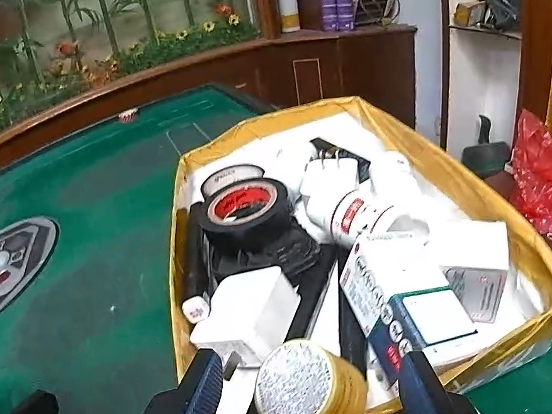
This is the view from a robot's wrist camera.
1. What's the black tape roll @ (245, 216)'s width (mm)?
57 millimetres
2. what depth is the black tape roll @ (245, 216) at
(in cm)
24.1 centimetres
